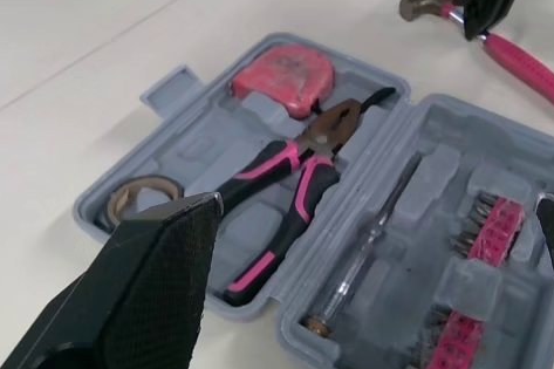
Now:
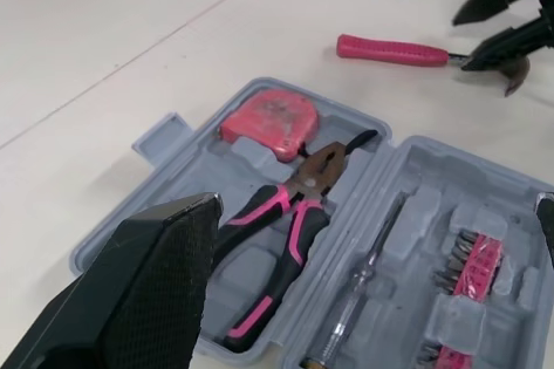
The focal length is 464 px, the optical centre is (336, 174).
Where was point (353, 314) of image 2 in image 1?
[359, 274]
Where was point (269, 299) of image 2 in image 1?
[272, 255]
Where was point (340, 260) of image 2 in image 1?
[347, 218]
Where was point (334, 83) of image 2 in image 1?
[354, 40]
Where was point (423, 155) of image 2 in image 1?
[444, 114]
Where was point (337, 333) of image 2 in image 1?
[341, 292]
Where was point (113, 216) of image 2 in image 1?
[118, 166]
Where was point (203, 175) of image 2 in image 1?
[212, 129]
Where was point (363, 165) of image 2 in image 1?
[378, 123]
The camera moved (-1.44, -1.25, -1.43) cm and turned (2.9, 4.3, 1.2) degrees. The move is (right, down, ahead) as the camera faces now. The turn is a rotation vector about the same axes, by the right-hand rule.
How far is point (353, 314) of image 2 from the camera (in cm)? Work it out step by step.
Same point in image 1: (359, 274)
Lens distortion: small
Corrected for the turn = (359, 274) rotated by (-2.9, -4.3, -1.2) degrees = (327, 299)
Disparity in x = 327 - 353 = -26 px
Pixels from centre = 327 - 336 = -9 px
Depth = (focal length × move right - pixels from centre × move ahead) / disparity = (464 × (-1.44) - (-9) × (-1.43)) / (-26) = (-668.16 - 12.87) / (-26) = -681.03 / (-26) = 26.2 cm
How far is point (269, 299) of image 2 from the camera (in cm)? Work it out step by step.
Same point in image 1: (272, 255)
Lens distortion: small
Corrected for the turn = (272, 255) rotated by (-2.9, -4.3, -1.2) degrees = (237, 282)
Disparity in x = 237 - 269 = -32 px
Pixels from centre = 237 - 336 = -99 px
Depth = (focal length × move right - pixels from centre × move ahead) / disparity = (464 × (-1.44) - (-99) × (-1.43)) / (-32) = (-668.16 - 141.57) / (-32) = -809.73 / (-32) = 25.3 cm
